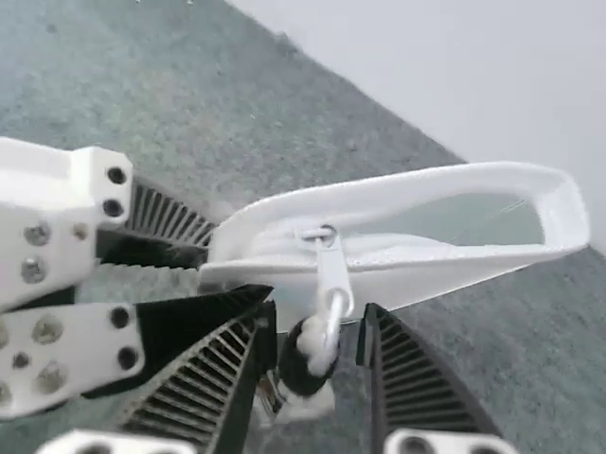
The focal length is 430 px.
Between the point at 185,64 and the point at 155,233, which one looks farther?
the point at 185,64

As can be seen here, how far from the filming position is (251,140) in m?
0.41

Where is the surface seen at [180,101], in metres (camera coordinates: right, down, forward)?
(-0.128, -0.123, 0.418)

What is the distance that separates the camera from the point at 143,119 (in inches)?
15.57

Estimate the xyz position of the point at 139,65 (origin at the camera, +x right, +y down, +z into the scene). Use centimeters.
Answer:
(-17.5, -16.5, 43.6)

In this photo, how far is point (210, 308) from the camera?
0.504 feet

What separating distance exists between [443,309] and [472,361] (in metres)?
0.04

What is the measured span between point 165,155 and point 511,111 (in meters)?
0.33

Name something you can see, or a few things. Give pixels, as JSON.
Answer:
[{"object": "pouch", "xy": [407, 237]}]

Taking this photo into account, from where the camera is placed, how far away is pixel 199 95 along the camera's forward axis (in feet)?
1.40

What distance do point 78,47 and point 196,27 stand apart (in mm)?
129

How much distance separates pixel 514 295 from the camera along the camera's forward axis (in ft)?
1.19

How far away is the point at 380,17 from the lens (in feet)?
1.43

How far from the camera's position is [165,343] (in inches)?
5.40

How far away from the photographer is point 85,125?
0.38m

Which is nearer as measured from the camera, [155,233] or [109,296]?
[155,233]

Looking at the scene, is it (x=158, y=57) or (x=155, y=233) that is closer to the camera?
(x=155, y=233)

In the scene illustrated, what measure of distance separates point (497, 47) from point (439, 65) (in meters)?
0.06
